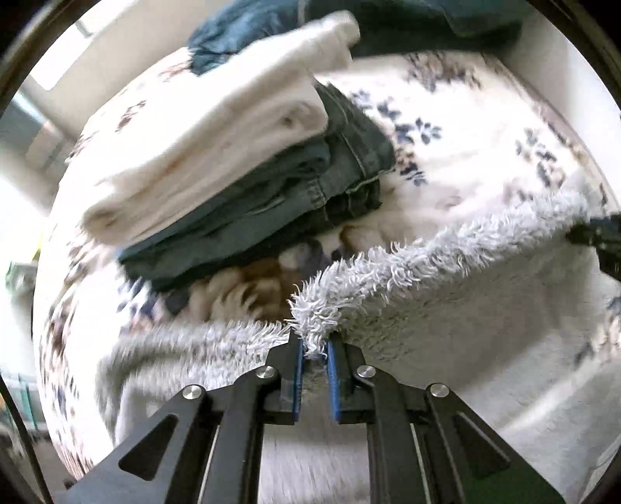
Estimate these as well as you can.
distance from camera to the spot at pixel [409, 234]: 28.4 centimetres.
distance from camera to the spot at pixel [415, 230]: 28.5 centimetres.
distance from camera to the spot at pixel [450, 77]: 44.0 centimetres.
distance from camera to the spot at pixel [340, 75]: 47.1 centimetres.
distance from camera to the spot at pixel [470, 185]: 30.0 centimetres.
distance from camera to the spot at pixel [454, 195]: 29.8 centimetres.
